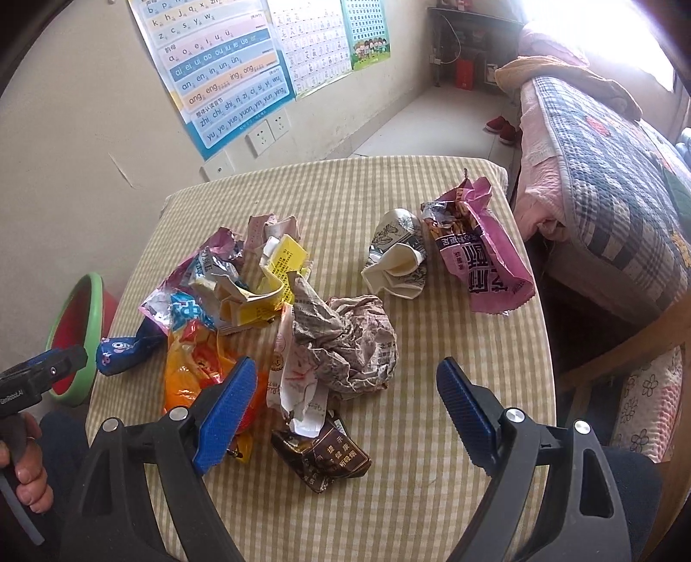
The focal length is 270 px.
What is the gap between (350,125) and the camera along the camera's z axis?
103.3 cm

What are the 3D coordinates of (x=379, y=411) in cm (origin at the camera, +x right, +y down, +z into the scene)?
(2.5, 9.2, 18.7)

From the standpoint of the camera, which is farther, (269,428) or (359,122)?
(359,122)

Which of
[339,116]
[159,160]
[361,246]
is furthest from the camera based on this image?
[339,116]

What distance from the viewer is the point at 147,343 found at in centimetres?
22.3

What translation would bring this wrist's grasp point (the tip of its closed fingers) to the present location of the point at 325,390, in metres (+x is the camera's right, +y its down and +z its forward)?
(-0.015, 0.030, 0.042)

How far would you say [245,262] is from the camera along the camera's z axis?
281 mm

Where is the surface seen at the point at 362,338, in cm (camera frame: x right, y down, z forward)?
(1.1, 3.0, 16.5)

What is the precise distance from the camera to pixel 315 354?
0.506 feet

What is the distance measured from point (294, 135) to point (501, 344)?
903mm

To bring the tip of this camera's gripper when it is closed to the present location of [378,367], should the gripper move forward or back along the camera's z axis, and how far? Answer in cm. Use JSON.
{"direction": "forward", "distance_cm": 2.6}

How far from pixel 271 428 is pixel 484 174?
1.252 feet

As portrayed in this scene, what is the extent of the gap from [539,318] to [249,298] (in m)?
0.242

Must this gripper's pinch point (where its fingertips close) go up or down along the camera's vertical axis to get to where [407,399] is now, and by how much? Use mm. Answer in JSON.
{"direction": "down", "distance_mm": 46}

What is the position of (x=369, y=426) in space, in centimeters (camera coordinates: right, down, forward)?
(1.8, 10.2, 18.3)

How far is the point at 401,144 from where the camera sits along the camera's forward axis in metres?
1.124

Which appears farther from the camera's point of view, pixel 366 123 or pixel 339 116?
pixel 366 123

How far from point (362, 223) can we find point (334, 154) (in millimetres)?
907

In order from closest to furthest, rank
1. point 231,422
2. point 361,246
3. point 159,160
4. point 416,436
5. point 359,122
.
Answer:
point 231,422 < point 416,436 < point 361,246 < point 159,160 < point 359,122

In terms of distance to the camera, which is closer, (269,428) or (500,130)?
(269,428)

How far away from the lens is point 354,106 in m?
0.993

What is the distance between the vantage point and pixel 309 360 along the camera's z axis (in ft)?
0.539

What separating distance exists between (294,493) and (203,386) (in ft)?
0.360

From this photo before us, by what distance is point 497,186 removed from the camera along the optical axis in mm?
282

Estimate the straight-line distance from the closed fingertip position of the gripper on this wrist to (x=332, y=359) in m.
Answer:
0.024

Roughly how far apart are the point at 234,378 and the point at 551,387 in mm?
235

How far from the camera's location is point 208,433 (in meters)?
0.064
